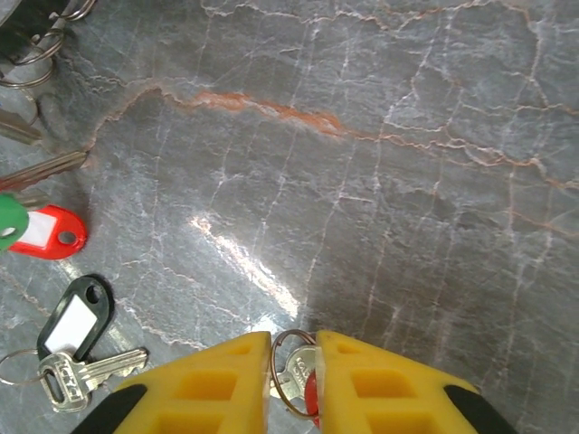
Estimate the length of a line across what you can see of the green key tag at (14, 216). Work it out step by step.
Real size ≈ 1.5 cm
Edge pixels: (14, 198), (14, 242)
Size in the image = 242 - 198 = 44 px
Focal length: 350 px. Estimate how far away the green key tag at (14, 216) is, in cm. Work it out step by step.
Distance = focal length * real size / size in the image = 350 * 1.5 / 44 = 11.9 cm
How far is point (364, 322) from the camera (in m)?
0.10
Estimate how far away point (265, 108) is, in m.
0.11
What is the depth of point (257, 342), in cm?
8.1
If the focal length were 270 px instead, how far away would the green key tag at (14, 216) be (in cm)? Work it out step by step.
Distance = focal length * real size / size in the image = 270 * 1.5 / 44 = 9.2 cm
